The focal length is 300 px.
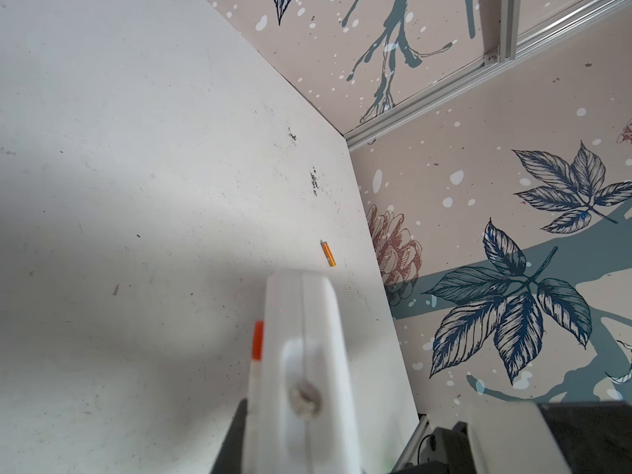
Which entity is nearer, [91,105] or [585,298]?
[91,105]

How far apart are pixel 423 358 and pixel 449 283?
0.613 ft

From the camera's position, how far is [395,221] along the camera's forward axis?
34.08 inches

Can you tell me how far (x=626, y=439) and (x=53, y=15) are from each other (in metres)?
0.396

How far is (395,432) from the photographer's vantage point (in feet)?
1.889

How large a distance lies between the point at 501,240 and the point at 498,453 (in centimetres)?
73.3

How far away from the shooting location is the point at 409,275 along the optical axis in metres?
0.829

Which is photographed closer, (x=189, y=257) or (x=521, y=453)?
(x=521, y=453)

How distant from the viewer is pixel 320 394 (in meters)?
0.060

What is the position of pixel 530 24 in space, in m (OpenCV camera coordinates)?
(0.473, -0.443, 0.737)

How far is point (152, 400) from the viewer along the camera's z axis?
0.208 m

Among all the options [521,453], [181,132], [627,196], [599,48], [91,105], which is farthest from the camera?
[599,48]

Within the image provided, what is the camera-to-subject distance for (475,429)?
107mm

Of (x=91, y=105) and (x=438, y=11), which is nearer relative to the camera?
(x=91, y=105)

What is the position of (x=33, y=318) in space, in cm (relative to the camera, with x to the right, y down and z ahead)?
(-16.7, 4.5, 16.2)

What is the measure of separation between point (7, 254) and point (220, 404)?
189 mm

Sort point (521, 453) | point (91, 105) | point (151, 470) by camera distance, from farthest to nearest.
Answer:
point (91, 105) > point (151, 470) > point (521, 453)

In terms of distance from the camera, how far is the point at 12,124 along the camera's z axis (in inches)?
7.08

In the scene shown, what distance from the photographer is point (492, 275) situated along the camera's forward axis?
736mm

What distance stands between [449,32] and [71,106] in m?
0.753

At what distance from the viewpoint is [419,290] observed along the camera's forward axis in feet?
2.664

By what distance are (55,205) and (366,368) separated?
0.508 meters

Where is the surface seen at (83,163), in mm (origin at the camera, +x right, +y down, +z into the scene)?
(-177, -53, 214)
